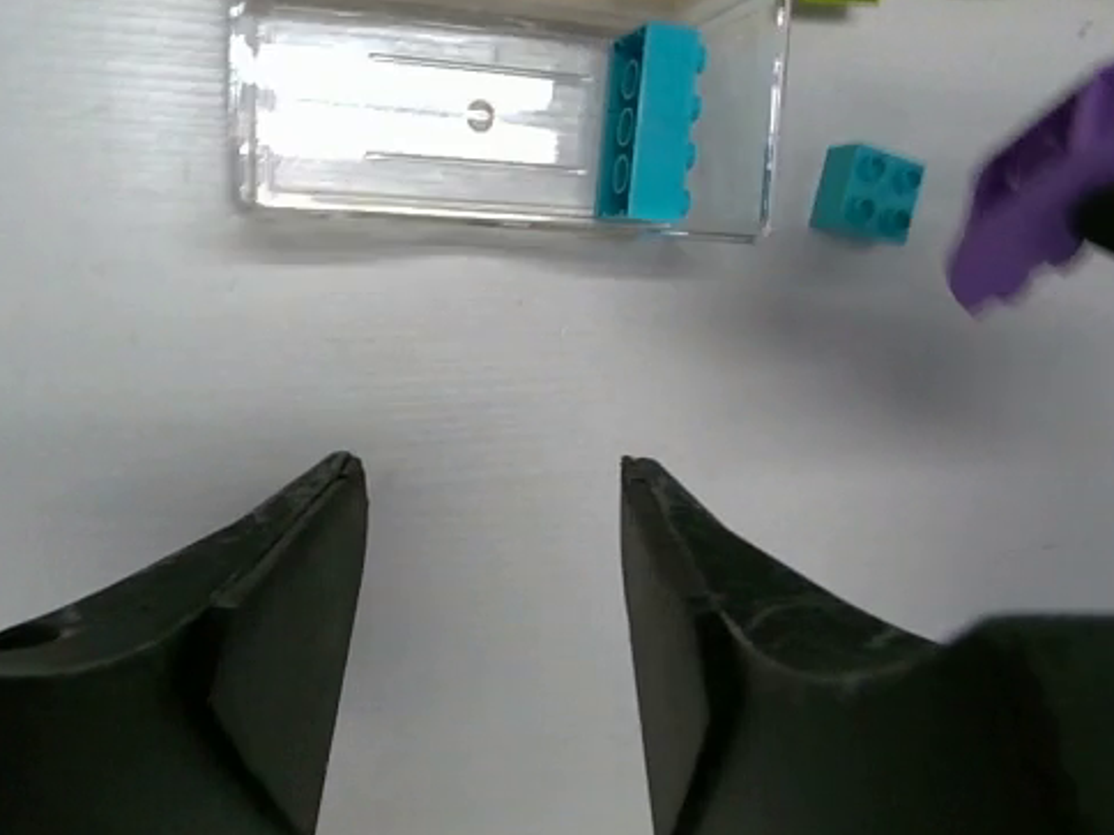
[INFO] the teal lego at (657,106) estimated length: 6.3 cm
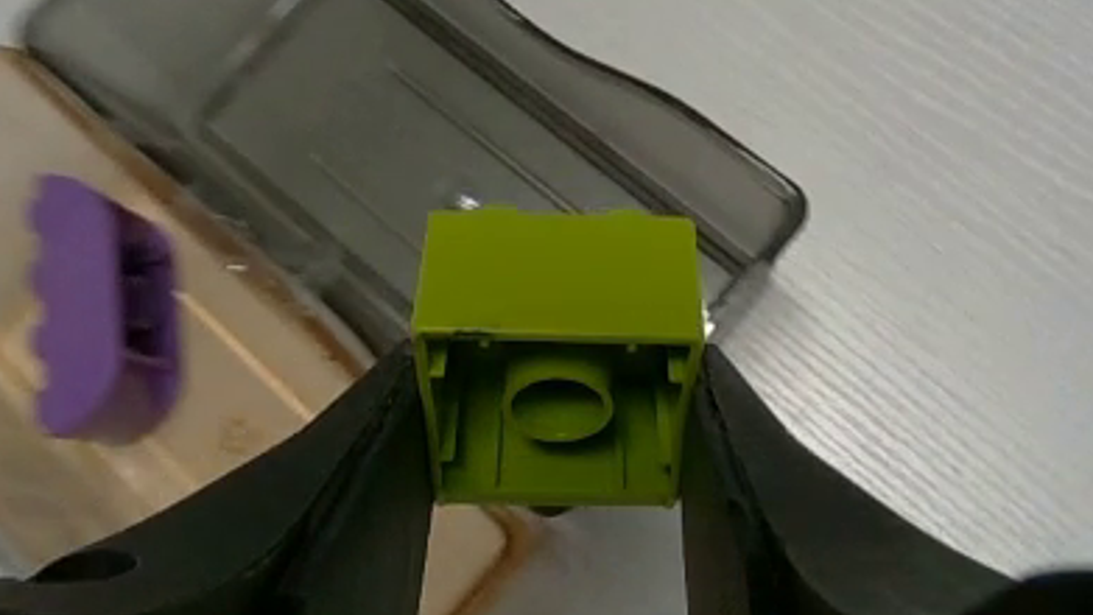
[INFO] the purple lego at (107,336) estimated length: 5.8 cm
